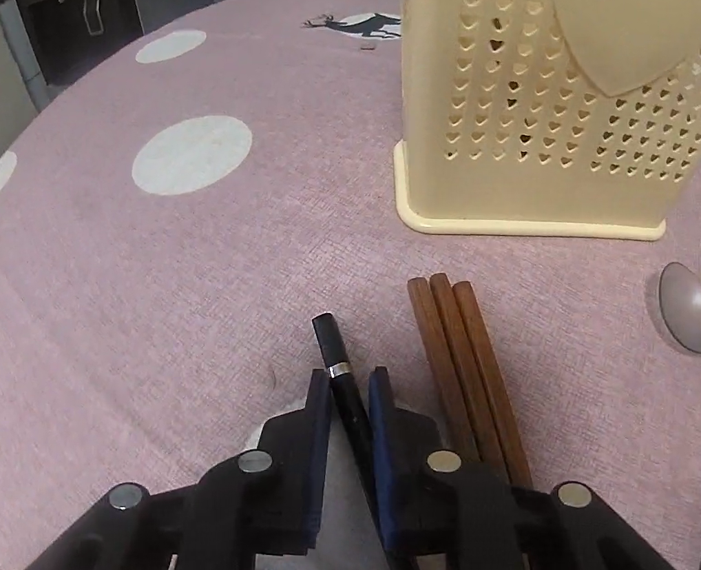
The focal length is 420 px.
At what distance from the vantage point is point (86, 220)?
0.599ft

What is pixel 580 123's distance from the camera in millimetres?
119

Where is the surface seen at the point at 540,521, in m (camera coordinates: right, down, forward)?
(0.036, 0.045, 0.065)

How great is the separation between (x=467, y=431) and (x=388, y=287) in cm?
5.9

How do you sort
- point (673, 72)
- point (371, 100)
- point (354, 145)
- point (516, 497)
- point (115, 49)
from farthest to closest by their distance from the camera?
1. point (115, 49)
2. point (371, 100)
3. point (354, 145)
4. point (673, 72)
5. point (516, 497)

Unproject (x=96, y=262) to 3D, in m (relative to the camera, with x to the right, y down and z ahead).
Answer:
(-0.114, -0.009, 0.166)

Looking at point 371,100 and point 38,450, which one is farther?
point 371,100

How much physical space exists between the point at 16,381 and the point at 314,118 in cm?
19.7

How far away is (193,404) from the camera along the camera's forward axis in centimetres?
12.8

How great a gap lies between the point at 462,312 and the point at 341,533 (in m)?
0.082

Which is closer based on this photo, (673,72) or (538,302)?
(673,72)

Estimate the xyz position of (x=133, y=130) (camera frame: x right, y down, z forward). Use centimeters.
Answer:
(-13.7, -9.6, 22.8)

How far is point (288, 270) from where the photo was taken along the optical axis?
0.519 ft

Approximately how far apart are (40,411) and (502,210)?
198 millimetres

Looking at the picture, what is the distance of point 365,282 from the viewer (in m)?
0.154

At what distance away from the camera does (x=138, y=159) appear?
209 millimetres

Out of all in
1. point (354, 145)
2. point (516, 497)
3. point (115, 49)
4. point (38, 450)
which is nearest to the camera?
point (516, 497)

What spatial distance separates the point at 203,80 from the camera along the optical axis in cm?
25.8

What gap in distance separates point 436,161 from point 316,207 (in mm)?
59

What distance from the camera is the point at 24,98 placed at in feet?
2.110

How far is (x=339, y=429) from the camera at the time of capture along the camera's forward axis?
122mm

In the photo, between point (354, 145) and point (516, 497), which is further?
point (354, 145)

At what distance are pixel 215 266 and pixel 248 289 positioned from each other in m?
0.019
